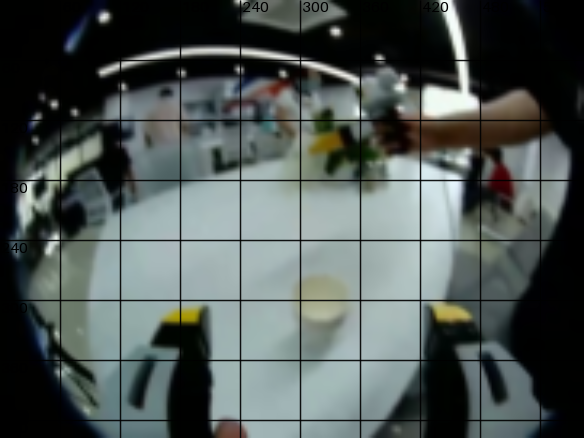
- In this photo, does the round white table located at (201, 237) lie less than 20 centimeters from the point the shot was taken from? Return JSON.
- {"answer": false}
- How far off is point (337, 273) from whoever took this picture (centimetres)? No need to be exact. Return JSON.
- {"answer_cm": 40}
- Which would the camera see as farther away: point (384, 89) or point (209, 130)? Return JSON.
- {"answer": "point (209, 130)"}
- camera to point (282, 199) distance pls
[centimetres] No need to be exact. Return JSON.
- {"answer_cm": 72}
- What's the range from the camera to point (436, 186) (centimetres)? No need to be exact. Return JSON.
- {"answer_cm": 100}
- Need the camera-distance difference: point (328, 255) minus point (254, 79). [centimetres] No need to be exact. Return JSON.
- {"answer_cm": -370}
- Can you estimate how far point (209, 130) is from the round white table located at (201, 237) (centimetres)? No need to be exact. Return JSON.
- {"answer_cm": 487}
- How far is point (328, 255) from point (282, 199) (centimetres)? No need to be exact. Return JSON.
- {"answer_cm": 35}
